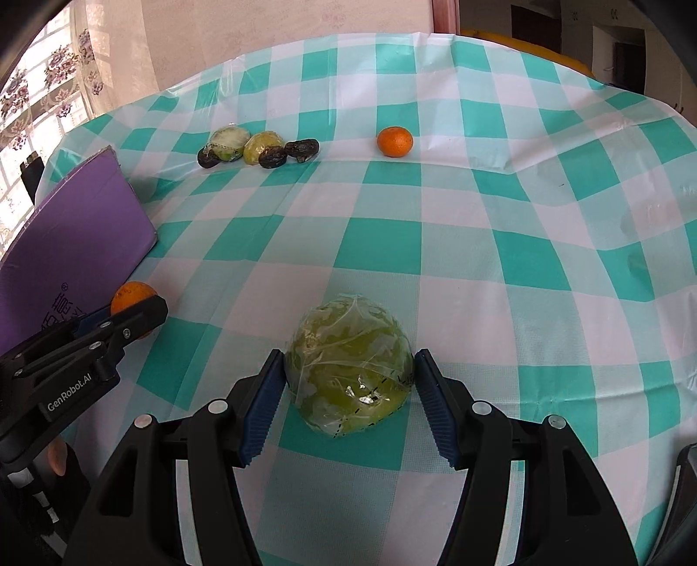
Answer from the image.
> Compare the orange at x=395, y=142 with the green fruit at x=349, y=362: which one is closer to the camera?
green fruit
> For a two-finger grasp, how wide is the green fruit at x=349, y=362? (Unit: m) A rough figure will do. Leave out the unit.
0.05
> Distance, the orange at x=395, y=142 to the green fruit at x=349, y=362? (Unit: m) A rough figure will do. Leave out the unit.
0.26
